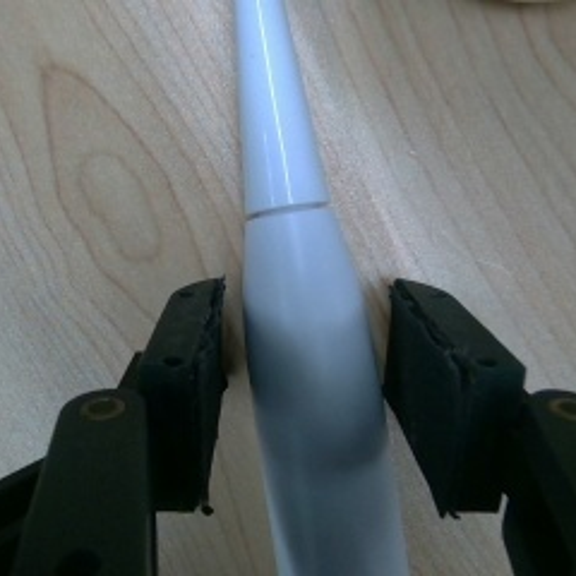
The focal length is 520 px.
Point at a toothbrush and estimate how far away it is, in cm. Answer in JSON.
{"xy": [318, 404], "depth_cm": 8.2}
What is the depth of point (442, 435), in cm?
7.4
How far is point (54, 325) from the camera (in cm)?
11.1
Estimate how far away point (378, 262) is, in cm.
10.9
